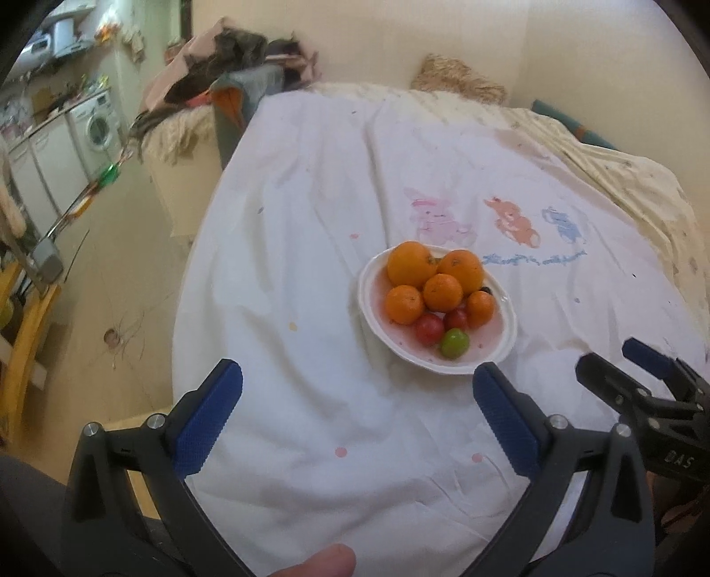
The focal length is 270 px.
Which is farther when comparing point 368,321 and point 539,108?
point 539,108

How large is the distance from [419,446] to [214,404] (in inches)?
7.73

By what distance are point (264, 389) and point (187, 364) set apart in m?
0.106

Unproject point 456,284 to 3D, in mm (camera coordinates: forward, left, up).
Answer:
(288, -110, 1)

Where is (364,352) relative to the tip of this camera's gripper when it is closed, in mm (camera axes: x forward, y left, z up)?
(139, -8, -33)

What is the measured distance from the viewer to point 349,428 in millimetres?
216

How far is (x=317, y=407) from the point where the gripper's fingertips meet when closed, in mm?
122

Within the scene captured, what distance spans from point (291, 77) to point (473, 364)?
100.9cm

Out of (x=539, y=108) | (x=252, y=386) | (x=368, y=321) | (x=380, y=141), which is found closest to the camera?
(x=252, y=386)

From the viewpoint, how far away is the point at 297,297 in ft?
0.943

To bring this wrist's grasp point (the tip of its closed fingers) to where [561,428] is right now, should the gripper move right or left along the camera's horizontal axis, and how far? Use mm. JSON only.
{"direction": "right", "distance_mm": 62}

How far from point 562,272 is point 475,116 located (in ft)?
2.855

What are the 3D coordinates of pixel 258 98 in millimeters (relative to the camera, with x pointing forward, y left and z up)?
(436, 201, 380)

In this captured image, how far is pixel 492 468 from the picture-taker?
18.7cm

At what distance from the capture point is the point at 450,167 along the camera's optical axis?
1.850 ft

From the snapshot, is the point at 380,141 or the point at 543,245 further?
the point at 380,141

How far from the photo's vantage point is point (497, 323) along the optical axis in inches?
11.97

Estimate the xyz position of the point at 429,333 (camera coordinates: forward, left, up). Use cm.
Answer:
(27.5, -7.6, -5.0)

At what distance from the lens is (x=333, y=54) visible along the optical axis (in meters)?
1.114

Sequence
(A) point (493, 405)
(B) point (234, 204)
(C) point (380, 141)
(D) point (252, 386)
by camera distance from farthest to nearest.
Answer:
(C) point (380, 141)
(B) point (234, 204)
(D) point (252, 386)
(A) point (493, 405)

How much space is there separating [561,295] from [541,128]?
1.062 metres

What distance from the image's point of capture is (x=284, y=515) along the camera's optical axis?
152mm

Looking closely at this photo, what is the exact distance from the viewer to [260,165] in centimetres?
40.8

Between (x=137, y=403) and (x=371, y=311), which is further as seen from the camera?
(x=137, y=403)

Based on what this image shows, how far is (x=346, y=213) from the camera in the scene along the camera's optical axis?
411mm

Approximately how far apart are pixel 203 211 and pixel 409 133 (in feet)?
2.332

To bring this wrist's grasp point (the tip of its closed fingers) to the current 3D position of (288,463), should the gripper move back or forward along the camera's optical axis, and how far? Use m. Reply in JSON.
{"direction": "forward", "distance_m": 0.051}
